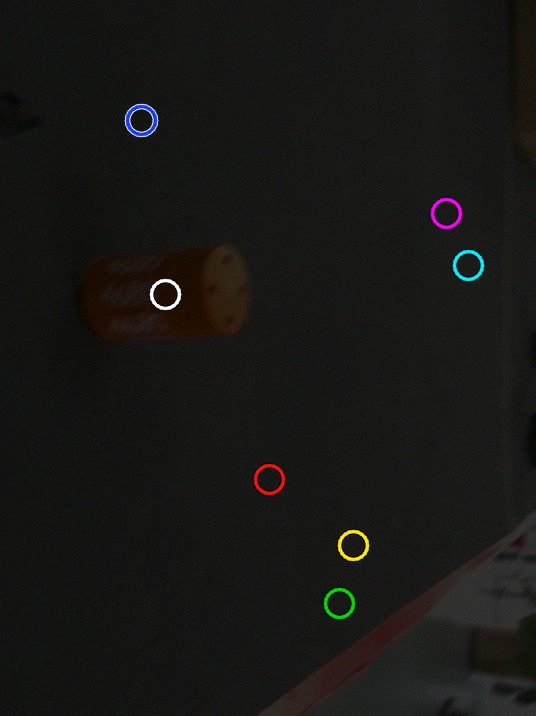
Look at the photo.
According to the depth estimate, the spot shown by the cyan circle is 1216 millimetres from the camera.
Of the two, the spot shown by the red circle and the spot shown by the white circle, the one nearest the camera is the spot shown by the white circle.
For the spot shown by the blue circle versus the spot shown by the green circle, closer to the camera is the spot shown by the blue circle.
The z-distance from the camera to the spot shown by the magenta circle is 1110 millimetres.
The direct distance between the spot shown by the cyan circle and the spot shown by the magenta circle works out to 133 millimetres.
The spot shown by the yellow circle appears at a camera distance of 791 millimetres.
